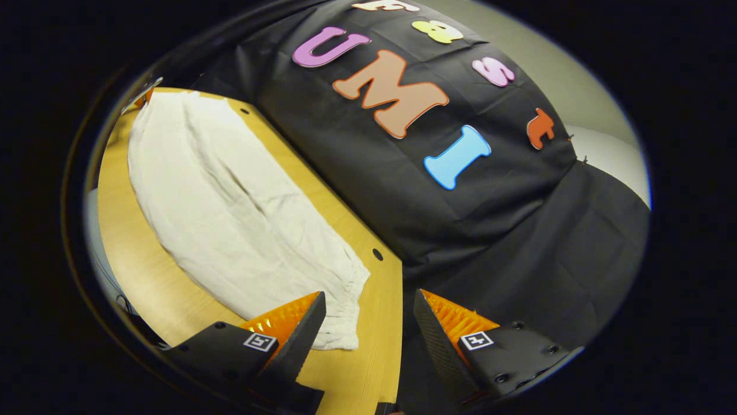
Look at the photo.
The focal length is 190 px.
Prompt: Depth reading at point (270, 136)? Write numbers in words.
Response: sixty-seven centimetres

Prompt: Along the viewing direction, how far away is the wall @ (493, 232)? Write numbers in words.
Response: seventy-four centimetres

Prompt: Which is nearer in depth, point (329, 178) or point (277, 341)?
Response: point (277, 341)

